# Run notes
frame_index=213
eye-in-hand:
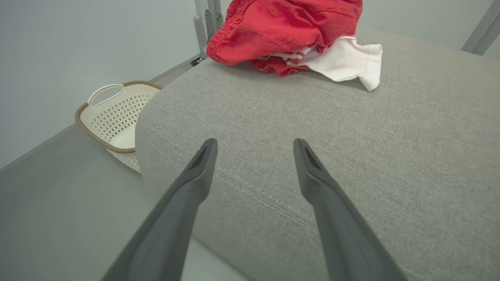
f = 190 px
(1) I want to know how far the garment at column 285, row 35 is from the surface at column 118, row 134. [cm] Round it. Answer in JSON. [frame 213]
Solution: {"answer_cm": 71}
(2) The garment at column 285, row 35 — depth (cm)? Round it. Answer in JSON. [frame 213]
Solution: {"answer_cm": 21}
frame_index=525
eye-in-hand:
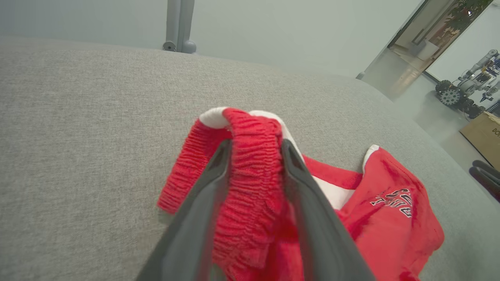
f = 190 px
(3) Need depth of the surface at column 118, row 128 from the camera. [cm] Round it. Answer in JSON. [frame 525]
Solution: {"answer_cm": 16}
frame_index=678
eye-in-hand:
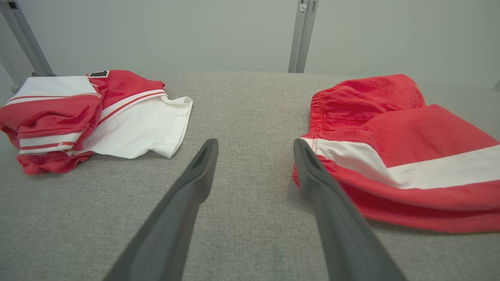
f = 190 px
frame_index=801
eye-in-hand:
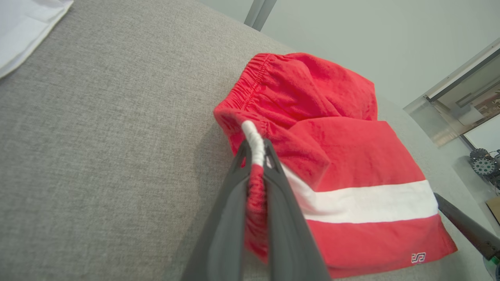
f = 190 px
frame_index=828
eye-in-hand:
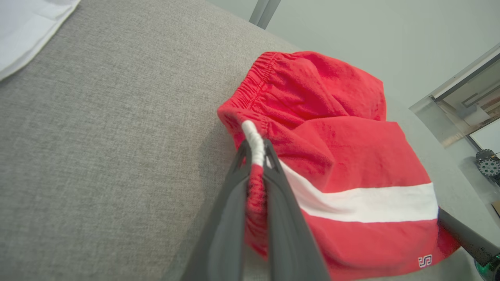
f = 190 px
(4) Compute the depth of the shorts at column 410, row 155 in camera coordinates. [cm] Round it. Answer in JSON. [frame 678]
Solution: {"answer_cm": 19}
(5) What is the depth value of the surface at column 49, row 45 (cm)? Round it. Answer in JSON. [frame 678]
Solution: {"answer_cm": 68}
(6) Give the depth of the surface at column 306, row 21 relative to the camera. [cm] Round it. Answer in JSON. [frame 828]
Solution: {"answer_cm": 67}
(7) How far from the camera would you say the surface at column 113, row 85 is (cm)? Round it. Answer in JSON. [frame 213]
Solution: {"answer_cm": 63}
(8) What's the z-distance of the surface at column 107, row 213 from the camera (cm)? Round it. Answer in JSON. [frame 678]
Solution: {"answer_cm": 17}
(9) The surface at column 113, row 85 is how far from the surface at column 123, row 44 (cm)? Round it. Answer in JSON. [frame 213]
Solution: {"answer_cm": 15}
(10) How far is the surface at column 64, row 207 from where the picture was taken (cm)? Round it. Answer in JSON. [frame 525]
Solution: {"answer_cm": 11}
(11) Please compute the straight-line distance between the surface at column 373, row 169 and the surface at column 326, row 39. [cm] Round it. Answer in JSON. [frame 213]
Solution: {"answer_cm": 15}
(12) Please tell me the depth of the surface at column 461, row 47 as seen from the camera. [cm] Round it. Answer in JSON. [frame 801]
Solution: {"answer_cm": 79}
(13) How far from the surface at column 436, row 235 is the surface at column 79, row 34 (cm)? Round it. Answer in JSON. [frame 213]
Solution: {"answer_cm": 82}
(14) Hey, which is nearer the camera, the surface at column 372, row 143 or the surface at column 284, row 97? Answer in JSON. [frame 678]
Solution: {"answer": "surface at column 372, row 143"}
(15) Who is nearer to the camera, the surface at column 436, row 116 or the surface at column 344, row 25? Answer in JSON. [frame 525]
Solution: {"answer": "surface at column 344, row 25"}
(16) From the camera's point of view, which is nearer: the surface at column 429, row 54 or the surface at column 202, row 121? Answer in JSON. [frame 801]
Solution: {"answer": "surface at column 202, row 121"}
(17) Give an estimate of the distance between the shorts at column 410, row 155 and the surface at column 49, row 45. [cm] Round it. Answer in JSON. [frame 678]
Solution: {"answer_cm": 111}
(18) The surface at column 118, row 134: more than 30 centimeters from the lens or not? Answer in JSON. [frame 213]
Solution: {"answer": true}
